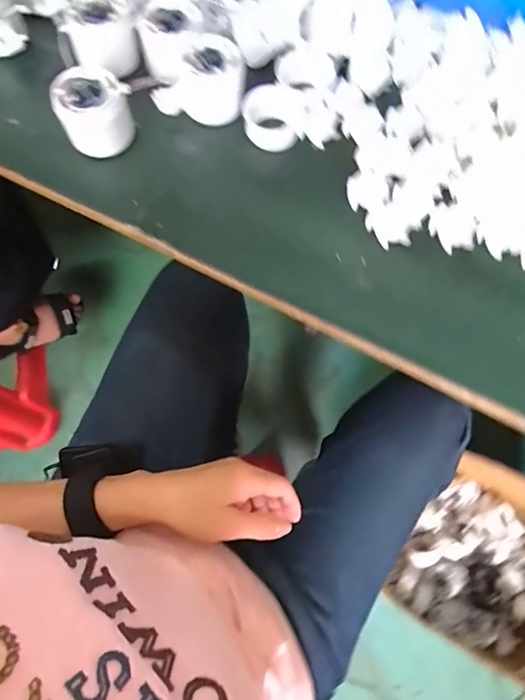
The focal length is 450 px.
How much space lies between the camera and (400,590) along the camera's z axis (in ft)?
2.55

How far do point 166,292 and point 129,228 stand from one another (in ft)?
0.60

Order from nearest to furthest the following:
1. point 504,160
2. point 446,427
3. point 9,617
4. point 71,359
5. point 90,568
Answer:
1. point 9,617
2. point 90,568
3. point 504,160
4. point 446,427
5. point 71,359

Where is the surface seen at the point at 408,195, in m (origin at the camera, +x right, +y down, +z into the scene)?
(0.130, -0.139, 0.411)

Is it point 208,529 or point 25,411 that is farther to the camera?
point 25,411

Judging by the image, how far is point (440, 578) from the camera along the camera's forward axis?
0.84m

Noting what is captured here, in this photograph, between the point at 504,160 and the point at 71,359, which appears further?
the point at 71,359

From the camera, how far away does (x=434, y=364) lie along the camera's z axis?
40.1 centimetres

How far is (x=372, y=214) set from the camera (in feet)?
1.34

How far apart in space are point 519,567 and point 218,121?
963 millimetres

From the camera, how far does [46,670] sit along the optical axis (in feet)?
0.61

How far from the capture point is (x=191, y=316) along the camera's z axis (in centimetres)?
58.0

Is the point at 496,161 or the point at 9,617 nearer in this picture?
the point at 9,617

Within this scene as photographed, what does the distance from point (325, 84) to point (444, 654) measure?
3.500 feet

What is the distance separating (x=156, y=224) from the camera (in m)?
0.40

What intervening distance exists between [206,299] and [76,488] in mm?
294

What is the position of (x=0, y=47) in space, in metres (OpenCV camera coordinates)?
(-0.256, -0.295, 0.434)

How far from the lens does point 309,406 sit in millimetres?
1117

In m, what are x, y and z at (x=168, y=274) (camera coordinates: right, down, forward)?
(-0.123, -0.098, 0.586)

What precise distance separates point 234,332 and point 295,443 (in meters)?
0.49

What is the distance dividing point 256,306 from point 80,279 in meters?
0.48

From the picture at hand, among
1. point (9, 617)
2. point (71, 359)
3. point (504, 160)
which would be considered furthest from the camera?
point (71, 359)

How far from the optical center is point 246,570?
0.42 meters
